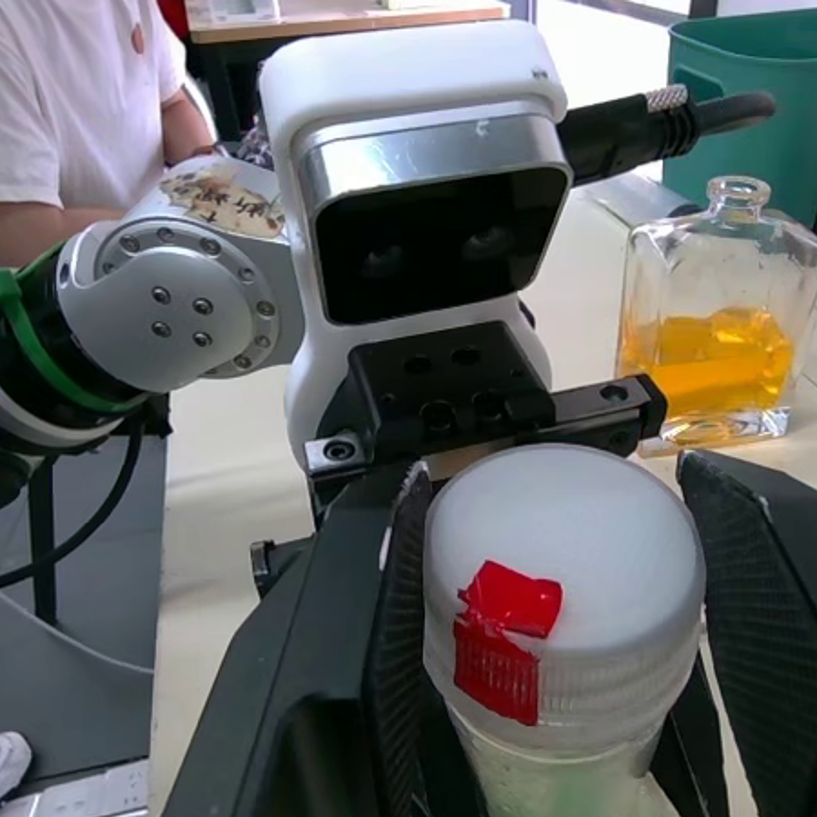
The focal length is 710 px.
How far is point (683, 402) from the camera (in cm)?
38.3
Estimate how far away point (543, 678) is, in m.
0.077
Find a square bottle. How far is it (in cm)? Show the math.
Location: (719, 314)
Edges: (626, 284), (807, 338)
Apparent span = √((807 - 626)² + (338 - 284)²) = 189 px
Physical span ≈ 9.8 cm
Distance from the camera = focal length × physical span / apparent span = 710 × 9.8 / 189 = 36.8 cm
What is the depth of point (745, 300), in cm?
35.2
